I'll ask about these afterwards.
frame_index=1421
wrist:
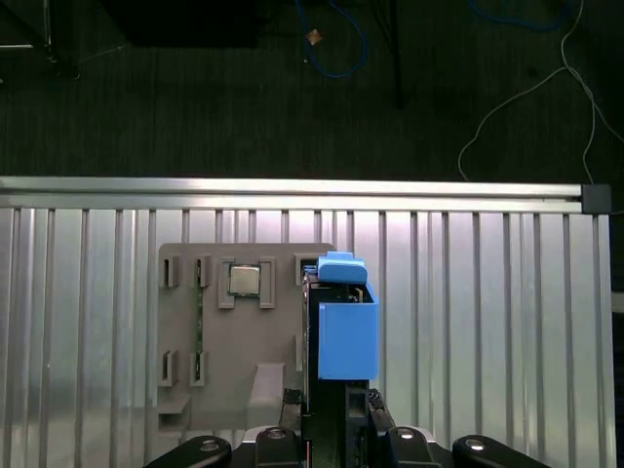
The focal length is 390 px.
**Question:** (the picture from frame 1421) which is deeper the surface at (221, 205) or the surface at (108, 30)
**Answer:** the surface at (108, 30)

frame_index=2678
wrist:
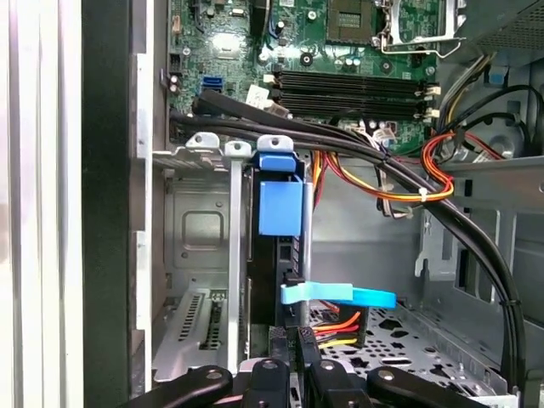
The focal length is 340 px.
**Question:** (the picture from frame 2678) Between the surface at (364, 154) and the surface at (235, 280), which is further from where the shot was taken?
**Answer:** the surface at (364, 154)

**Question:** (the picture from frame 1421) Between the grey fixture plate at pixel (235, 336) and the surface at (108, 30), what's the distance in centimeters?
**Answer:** 130.7 cm

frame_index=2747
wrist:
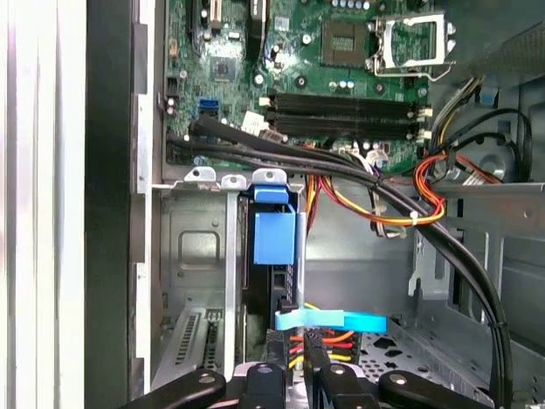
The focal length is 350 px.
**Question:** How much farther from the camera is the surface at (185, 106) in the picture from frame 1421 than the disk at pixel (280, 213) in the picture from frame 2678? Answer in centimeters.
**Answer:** 111.7 cm

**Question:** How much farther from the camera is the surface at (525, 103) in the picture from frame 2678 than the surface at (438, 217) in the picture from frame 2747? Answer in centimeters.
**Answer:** 9.0 cm

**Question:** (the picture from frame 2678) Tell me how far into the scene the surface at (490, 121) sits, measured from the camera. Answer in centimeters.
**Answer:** 33.4 cm

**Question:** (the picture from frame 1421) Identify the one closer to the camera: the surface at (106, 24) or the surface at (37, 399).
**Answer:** the surface at (37, 399)

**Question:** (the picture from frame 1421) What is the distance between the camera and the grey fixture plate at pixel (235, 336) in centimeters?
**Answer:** 44.8 cm

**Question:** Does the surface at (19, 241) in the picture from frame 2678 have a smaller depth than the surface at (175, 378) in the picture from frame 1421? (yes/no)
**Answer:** yes

